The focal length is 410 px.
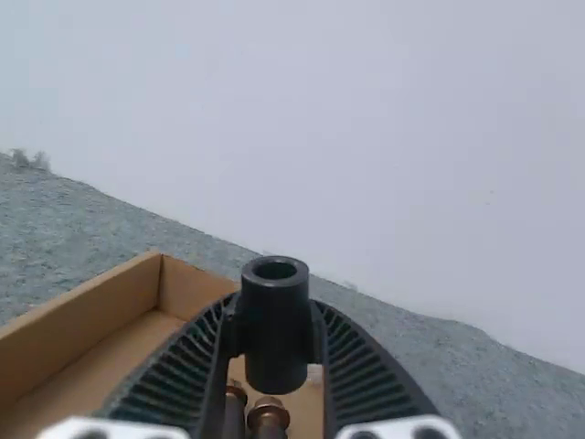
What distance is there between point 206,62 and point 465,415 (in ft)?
1.199

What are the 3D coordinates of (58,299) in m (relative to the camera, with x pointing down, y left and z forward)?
(0.037, 0.113, 0.192)

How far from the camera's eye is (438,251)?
1.298ft

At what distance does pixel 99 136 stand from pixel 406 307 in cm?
36.4

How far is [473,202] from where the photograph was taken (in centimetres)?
38.0

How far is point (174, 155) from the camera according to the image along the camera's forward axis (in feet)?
1.395

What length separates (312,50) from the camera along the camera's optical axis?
1.229 feet

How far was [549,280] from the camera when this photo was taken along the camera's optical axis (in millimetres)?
382

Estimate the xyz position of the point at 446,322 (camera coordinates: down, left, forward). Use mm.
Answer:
(97, -138, 394)

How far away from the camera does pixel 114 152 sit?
43.7 centimetres

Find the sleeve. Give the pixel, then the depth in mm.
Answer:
(275, 324), 111 mm

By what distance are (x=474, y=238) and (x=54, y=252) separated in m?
0.355

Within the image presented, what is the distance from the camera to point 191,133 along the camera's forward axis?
1.366 feet

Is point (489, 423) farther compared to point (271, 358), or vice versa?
point (489, 423)

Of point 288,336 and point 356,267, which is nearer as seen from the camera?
point 288,336

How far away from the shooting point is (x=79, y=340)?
210 millimetres

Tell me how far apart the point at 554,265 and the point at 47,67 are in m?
0.536

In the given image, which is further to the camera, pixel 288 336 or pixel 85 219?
pixel 85 219
